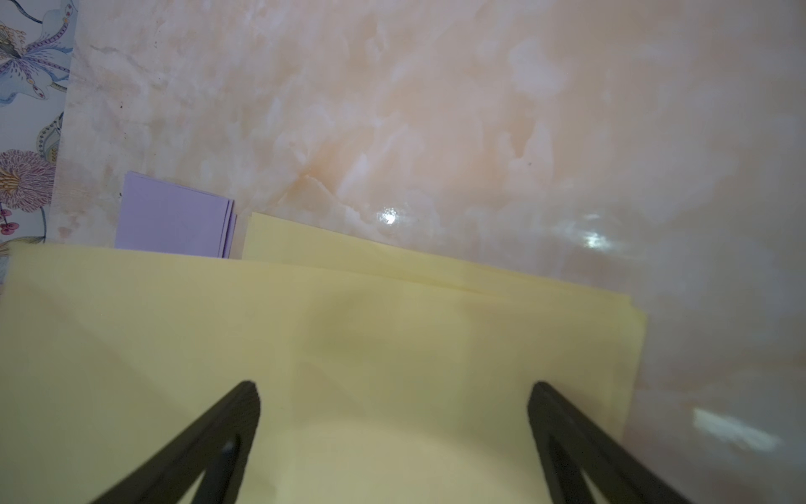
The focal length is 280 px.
Straight-line range from the fingertips to the sheet at (393, 370): three centimetres.
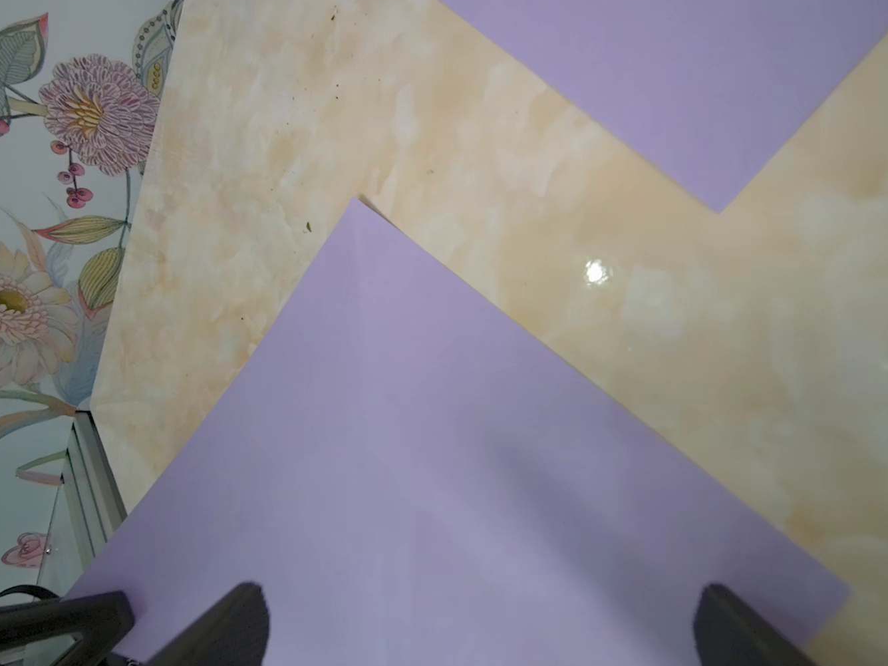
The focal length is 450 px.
Straight-line range from the fingertips to the top purple sheet at (702, 66): thirteen centimetres.
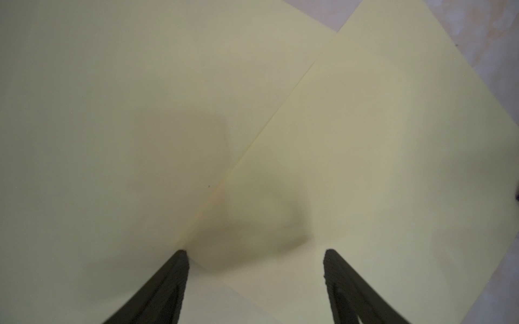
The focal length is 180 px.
Straight-line range from the fingertips to the sheet at (377, 171): nine centimetres.
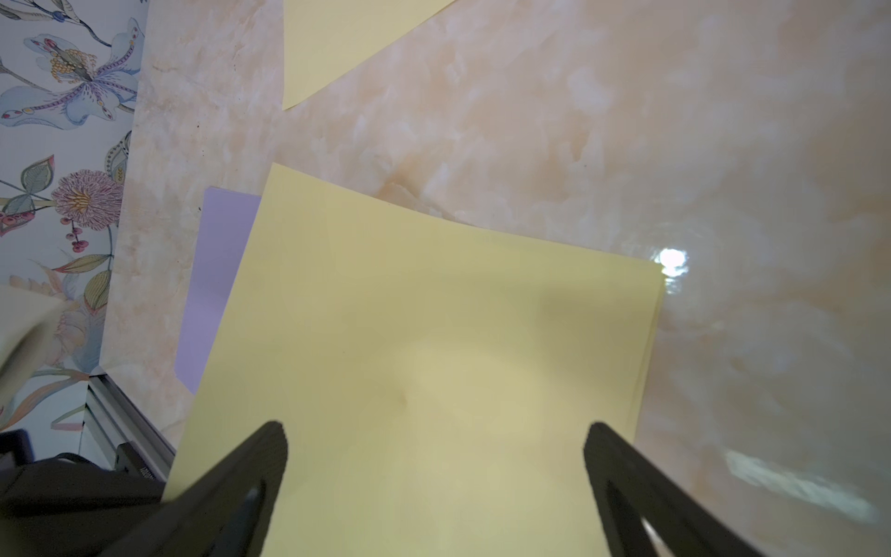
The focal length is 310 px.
Straight-line range from the fingertips to the purple sheet at (230, 207): thirty-three centimetres.
